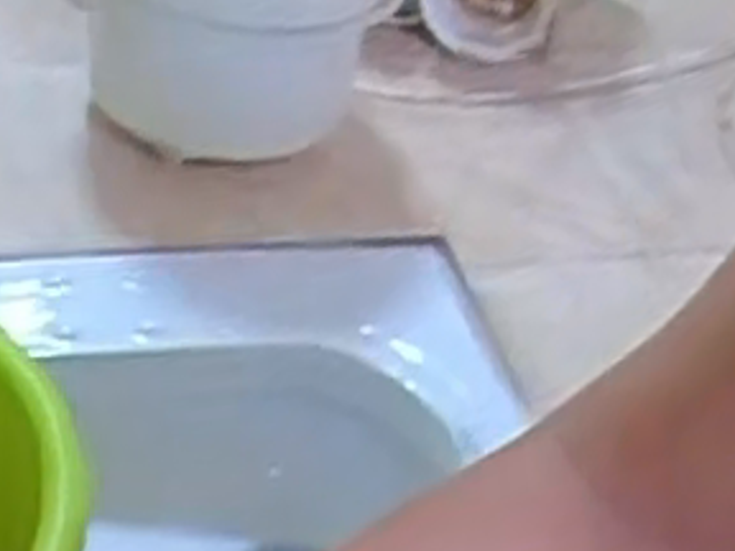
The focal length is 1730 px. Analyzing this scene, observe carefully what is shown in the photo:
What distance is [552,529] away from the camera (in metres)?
0.398

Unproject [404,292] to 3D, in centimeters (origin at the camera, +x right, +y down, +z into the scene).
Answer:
(2.7, 1.2, 128.6)

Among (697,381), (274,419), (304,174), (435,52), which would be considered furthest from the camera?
(435,52)

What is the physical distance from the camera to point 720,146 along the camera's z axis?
147.9cm

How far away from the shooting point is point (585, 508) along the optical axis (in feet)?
1.299

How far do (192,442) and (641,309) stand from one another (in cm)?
36.9

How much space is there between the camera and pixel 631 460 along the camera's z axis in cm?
39.2

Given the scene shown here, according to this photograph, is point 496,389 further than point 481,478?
Yes

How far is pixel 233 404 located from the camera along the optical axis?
1221mm

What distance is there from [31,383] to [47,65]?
82.0 cm

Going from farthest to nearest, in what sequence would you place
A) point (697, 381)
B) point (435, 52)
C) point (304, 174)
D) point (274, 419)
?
point (435, 52) → point (304, 174) → point (274, 419) → point (697, 381)

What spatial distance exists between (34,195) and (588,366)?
46.9 cm

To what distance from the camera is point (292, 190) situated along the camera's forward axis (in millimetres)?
1403

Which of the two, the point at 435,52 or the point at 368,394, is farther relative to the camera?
the point at 435,52

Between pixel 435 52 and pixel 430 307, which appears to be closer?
pixel 430 307

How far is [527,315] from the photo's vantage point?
1314 millimetres

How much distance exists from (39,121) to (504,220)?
397 millimetres

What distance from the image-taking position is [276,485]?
1227mm

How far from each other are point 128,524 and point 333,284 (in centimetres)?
23.2

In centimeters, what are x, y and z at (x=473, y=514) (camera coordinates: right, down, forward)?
(2.4, 5.5, 40.8)

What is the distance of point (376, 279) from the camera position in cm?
128.6

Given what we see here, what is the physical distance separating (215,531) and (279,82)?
1.116ft

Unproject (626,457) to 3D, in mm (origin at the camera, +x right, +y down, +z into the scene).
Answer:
(57, 40, 393)
